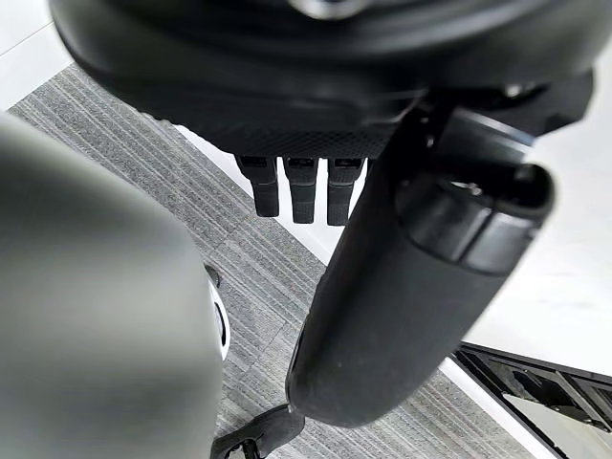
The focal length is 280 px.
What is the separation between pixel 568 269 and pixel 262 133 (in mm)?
249

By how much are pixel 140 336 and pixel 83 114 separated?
654mm

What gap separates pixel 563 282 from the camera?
227 millimetres

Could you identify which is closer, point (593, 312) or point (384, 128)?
point (384, 128)

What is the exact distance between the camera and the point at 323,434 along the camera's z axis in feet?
1.948

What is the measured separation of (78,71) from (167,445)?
73.8 centimetres

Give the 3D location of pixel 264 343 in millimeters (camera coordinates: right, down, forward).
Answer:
(-114, 205, 583)

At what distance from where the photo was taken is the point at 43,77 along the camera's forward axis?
51.7 cm

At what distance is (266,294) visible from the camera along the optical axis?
59.6 centimetres

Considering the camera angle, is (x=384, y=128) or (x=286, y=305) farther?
(x=286, y=305)

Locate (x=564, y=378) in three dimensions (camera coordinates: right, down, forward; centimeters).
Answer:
(29.7, 16.3, 34.3)

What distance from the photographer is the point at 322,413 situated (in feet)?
0.220

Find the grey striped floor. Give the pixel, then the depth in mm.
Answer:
(143,162), 559 mm

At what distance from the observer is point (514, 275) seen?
25.9cm

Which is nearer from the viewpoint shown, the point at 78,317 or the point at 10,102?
the point at 78,317

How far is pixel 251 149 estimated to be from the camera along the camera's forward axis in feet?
0.279

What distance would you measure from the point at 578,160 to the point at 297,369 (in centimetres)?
18.3

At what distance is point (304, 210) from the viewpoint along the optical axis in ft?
0.543
